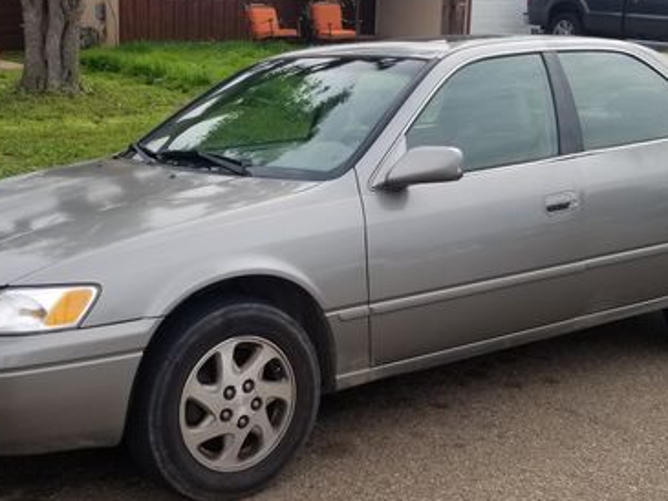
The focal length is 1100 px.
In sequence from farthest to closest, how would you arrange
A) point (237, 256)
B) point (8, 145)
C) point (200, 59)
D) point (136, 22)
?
point (136, 22) > point (200, 59) > point (8, 145) > point (237, 256)

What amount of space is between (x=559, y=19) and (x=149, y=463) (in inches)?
753

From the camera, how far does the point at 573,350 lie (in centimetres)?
558

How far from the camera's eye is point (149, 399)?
11.8 ft

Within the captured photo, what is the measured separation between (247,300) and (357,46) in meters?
1.76

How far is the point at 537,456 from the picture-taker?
426 cm

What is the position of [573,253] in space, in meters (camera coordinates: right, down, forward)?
(1.02, 0.01, 4.71)

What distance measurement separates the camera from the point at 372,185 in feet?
13.6

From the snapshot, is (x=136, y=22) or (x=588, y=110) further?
(x=136, y=22)

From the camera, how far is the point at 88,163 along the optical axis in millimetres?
4950

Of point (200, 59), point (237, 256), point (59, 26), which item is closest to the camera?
point (237, 256)

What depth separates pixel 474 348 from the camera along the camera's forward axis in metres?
4.52

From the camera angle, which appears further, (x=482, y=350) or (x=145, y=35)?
(x=145, y=35)

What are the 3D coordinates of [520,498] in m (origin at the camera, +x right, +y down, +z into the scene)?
(0.66, 0.87, 3.89)

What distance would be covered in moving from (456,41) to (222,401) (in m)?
2.18

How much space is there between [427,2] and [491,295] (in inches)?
794

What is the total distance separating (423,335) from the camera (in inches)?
169

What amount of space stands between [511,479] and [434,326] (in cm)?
66

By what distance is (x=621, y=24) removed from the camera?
20356mm

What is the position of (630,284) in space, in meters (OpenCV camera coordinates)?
(1.34, 0.15, 5.00)

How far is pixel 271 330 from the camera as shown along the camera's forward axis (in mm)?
3810

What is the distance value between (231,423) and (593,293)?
6.19 feet

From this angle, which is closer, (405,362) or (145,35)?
(405,362)
